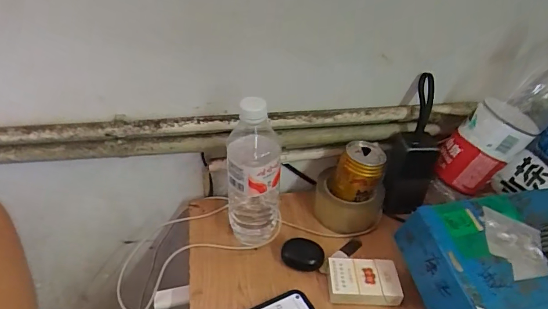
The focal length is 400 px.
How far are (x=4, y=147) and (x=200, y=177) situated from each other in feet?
0.863

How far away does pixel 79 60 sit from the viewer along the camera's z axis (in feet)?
1.680

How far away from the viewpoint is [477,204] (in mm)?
496

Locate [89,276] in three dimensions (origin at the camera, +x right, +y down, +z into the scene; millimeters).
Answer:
(-339, 223, 738)

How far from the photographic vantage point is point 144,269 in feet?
2.483

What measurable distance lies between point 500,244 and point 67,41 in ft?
1.851

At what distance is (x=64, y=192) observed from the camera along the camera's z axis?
63.6 centimetres

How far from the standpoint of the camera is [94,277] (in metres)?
0.747

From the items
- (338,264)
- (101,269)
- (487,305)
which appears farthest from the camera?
(101,269)

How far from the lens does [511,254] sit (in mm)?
451

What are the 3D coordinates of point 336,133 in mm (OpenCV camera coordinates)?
(96, -32, 618)

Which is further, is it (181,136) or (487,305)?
(181,136)

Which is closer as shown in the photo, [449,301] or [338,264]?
[449,301]

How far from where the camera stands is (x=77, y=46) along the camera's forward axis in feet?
1.626

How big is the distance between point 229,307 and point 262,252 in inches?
3.60

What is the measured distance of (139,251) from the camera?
0.725 metres

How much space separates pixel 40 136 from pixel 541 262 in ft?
2.033

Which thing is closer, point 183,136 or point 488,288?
point 488,288

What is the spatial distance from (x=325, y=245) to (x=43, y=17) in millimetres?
467

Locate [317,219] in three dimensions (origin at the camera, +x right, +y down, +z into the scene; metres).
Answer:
(0.067, 0.099, 0.618)

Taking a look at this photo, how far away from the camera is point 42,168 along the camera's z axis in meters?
0.607

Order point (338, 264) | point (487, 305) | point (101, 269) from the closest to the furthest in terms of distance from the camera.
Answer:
point (487, 305) < point (338, 264) < point (101, 269)

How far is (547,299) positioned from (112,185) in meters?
0.580
